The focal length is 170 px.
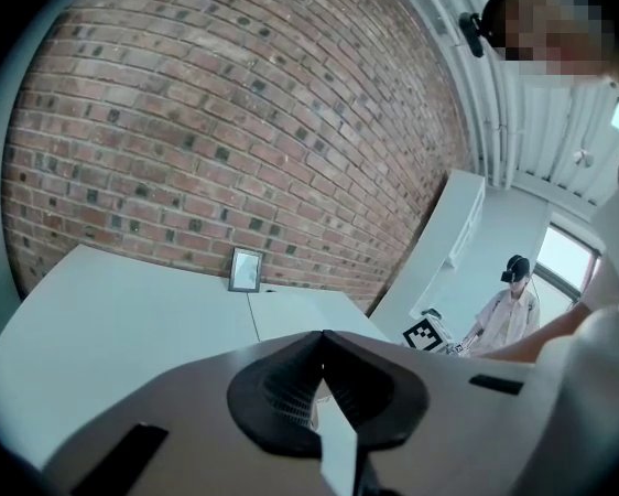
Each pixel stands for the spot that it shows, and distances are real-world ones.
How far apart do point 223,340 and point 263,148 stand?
558 millimetres

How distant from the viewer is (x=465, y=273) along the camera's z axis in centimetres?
149.1

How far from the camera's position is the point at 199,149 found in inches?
15.73

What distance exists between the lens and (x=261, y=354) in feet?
0.254

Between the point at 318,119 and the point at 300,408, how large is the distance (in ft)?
2.290

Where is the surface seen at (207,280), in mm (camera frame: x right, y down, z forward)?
(-359, 111, 535)

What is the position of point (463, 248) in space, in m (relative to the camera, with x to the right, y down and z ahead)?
(1.440, -0.008, 1.204)

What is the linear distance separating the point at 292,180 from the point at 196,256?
428mm

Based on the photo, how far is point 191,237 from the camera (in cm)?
49.3

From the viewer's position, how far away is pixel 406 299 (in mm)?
1085

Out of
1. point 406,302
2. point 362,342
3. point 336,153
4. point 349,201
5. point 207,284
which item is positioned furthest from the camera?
point 406,302

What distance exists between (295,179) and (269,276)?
1.345 ft

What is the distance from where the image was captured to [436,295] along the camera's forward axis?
154.7 centimetres

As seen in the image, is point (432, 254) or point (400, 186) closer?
point (400, 186)

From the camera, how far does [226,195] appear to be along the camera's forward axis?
19.48 inches

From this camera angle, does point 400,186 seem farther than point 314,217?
Yes

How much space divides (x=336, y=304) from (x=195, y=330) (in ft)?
2.030

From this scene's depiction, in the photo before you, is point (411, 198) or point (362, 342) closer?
point (362, 342)

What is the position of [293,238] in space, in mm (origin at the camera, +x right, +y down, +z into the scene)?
(-66, -39, 683)

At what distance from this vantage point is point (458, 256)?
1.218 metres

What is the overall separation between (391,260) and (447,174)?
89.4cm

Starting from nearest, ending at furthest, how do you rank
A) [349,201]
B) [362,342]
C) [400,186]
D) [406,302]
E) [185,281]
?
[362,342] → [185,281] → [349,201] → [400,186] → [406,302]

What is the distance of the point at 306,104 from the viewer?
0.463 meters
